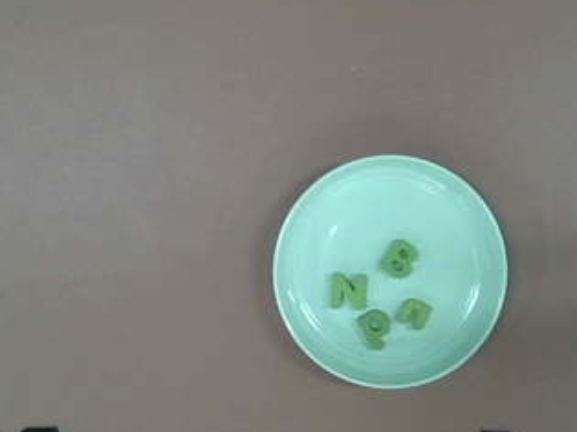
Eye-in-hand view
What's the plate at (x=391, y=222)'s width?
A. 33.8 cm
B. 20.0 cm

B.

